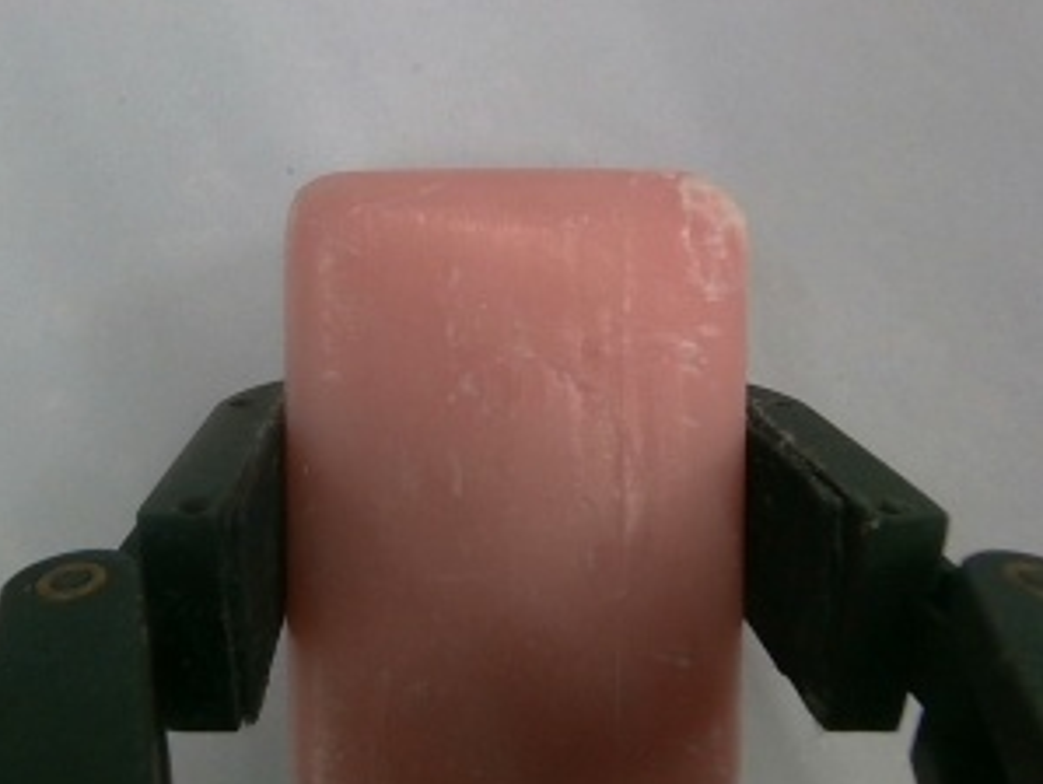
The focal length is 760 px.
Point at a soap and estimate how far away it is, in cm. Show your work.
Position in the image: (512, 302)
Edge pixels: (288, 495), (740, 495)
Apparent size = 740 - 288 = 452 px
True size: about 4.6 cm
Depth = focal length * true size / apparent size = 760 * 4.6 / 452 = 7.7 cm
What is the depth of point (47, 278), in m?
0.108
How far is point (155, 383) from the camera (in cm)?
10.9
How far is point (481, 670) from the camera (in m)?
0.076
